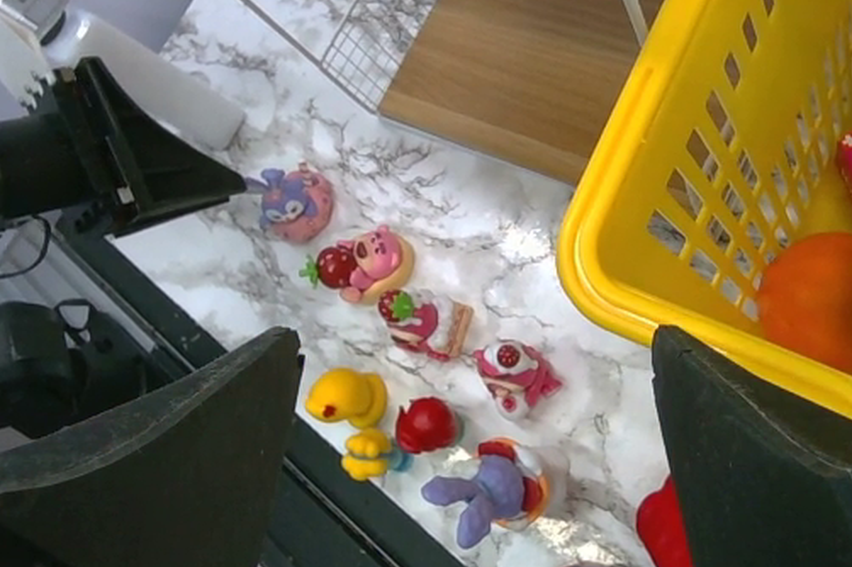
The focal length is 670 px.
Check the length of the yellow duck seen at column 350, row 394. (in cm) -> It's about 5.5 cm long.
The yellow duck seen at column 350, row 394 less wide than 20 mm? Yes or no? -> No.
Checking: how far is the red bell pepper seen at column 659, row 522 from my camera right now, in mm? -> About 339 mm from the camera.
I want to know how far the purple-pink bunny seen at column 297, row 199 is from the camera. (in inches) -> Somewhere near 20.9 in.
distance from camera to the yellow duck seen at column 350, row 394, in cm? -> Roughly 44.4 cm from the viewpoint.
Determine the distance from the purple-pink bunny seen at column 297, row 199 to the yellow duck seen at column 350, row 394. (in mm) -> My estimate is 173 mm.
